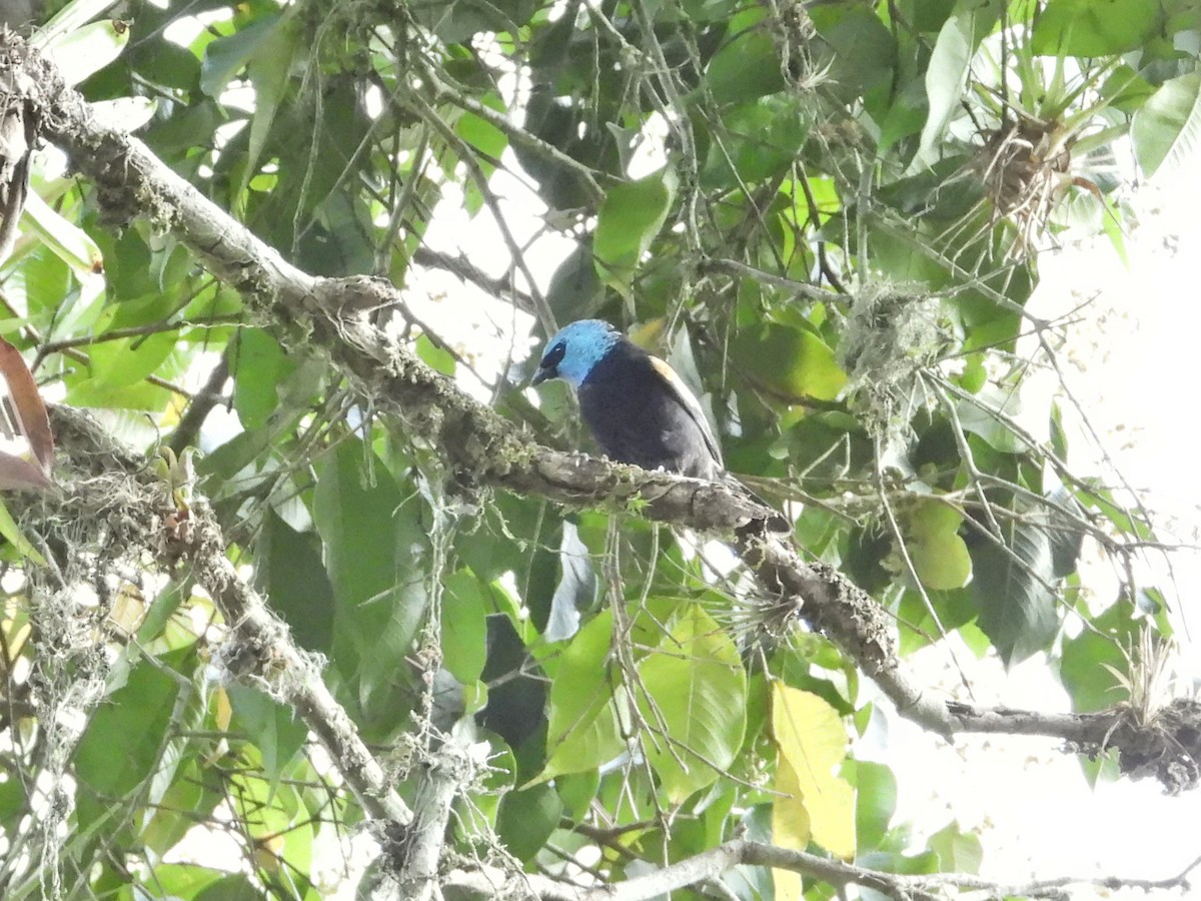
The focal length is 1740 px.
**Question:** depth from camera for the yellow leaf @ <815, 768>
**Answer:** 0.761 meters

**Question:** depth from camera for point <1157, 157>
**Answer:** 0.642 meters

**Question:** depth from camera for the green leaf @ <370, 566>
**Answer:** 0.713 meters

